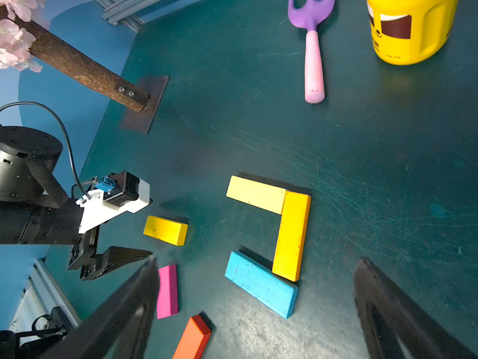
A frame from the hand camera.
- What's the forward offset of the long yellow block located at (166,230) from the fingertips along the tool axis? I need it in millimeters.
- 211 mm
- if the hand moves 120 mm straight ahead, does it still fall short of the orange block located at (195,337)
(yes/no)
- no
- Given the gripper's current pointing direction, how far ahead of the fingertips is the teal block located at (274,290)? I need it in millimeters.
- 95 mm
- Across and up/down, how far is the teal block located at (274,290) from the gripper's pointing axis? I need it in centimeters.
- 2.5 cm to the right, 15.0 cm down
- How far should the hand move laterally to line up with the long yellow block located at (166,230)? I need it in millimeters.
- 141 mm to the left
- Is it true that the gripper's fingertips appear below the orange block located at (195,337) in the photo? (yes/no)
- no
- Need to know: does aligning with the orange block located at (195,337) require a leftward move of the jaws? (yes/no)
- yes
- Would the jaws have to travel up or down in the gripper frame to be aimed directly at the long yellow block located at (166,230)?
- down
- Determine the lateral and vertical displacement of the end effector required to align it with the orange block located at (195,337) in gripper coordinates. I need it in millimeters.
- 71 mm to the left, 232 mm down
